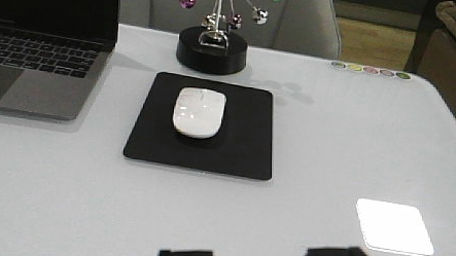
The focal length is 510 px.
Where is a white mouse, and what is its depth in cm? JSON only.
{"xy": [198, 107], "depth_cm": 60.5}
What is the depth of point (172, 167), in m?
0.543
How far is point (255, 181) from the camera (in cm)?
54.9
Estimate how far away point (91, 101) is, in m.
0.620
